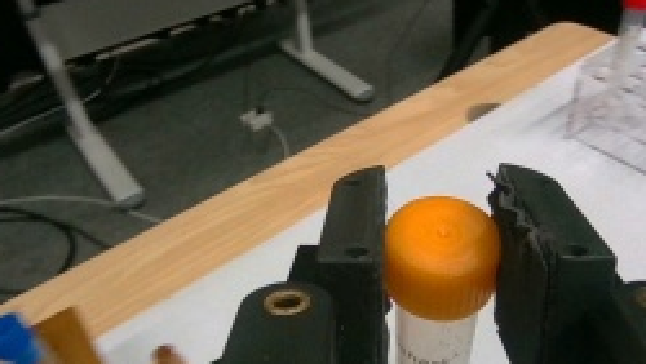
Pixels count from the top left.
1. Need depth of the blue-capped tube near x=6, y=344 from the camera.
22.3 centimetres
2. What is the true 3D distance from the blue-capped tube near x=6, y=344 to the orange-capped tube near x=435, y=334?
19.0 centimetres
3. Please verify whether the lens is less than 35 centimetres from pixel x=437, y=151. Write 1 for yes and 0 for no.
0
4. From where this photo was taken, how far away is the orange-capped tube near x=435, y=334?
9.7 centimetres
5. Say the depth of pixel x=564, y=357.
7.4 centimetres
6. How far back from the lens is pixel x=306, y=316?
6.9 centimetres
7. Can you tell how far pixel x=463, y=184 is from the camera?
44.9 centimetres
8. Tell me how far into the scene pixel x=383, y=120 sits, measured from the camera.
57.1 centimetres
